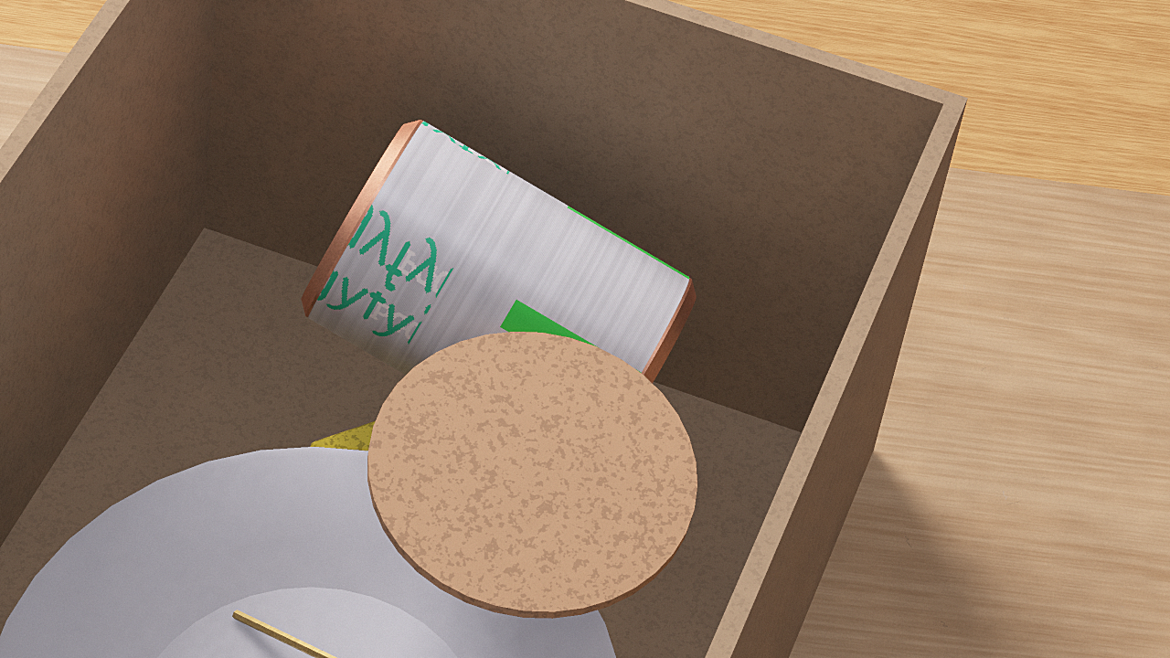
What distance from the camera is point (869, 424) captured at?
3.818 feet

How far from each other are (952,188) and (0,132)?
35.7 cm

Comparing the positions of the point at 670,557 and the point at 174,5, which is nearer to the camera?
the point at 670,557

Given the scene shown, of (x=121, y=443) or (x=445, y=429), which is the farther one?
(x=121, y=443)

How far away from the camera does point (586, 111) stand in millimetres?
1155

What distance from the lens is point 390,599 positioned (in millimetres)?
1090

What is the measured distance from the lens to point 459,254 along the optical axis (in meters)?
1.096

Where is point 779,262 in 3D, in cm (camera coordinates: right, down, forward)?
(6.5, -2.2, 117.2)

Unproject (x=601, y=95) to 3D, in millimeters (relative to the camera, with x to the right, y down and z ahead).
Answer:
(6, -77, 1148)

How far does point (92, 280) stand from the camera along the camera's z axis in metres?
1.149

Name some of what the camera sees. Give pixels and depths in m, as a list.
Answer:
- coaster (532, 474): 1.064 m

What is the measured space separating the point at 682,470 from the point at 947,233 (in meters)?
0.268

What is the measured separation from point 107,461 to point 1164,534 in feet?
1.202

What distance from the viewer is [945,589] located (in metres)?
1.186

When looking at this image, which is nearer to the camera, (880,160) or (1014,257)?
(880,160)

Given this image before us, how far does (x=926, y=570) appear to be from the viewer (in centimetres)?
119.1

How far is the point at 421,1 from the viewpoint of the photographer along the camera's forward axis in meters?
1.147

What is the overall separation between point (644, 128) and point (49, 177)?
202 millimetres
